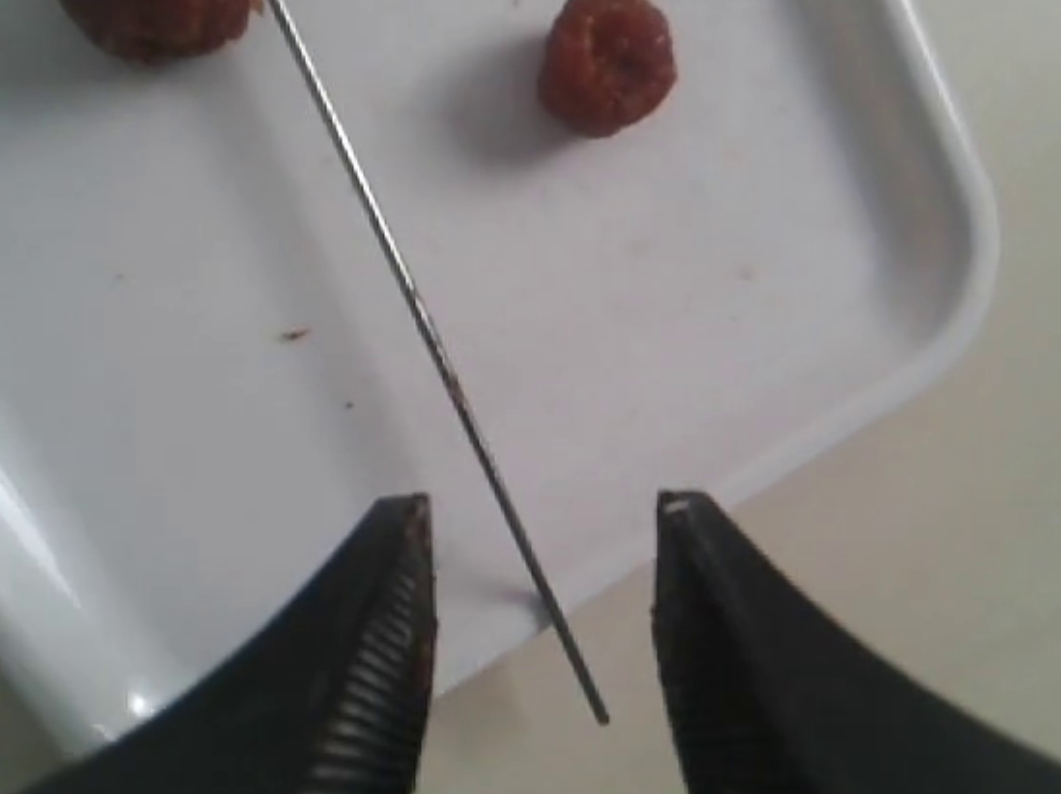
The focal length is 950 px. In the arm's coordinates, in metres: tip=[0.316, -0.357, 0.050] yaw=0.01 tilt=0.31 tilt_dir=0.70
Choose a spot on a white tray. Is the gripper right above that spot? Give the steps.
White tray: at (685, 300)
Where the gripper would land: (463, 427)
Offset right in the image ≈ 0.044 m
Offset up in the image ≈ 0.023 m
Image right, in the arm's axes = (cos(yaw), sin(yaw)) = (cos(0.01), sin(0.01)) = (1.000, 0.010)
Image up, in the arm's axes = (-sin(yaw), cos(yaw)) = (-0.010, 1.000)
Move = offset right * image right + offset up * image up = 0.044 * (1.000, 0.010) + 0.023 * (-0.010, 1.000) = (0.044, 0.023) m
New position = tip + move = (0.316, -0.357) + (0.044, 0.023) = (0.360, -0.334) m
Length of the move = sqrt(0.044^2 + 0.023^2) = 0.050 m
Lined up (within 0.02 m)? 0.050 >= 0.02, so no
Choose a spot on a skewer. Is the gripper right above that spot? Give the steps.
Skewer: at (424, 319)
Where the gripper would land: (463, 427)
Offset right in the image ≈ -0.007 m
Offset up in the image ≈ 0.021 m
Image right, in the arm's axes = (cos(yaw), sin(yaw)) = (cos(0.01), sin(0.01)) = (1.000, 0.010)
Image up, in the arm's axes = (-sin(yaw), cos(yaw)) = (-0.010, 1.000)
Move = offset right * image right + offset up * image up = -0.007 * (1.000, 0.010) + 0.021 * (-0.010, 1.000) = (-0.007, 0.021) m
New position = tip + move = (0.316, -0.357) + (-0.007, 0.021) = (0.309, -0.336) m
Length of the move = sqrt((-0.007)^2 + 0.021^2) = 0.022 m
Lined up (within 0.02 m)? 0.022 >= 0.02, so no
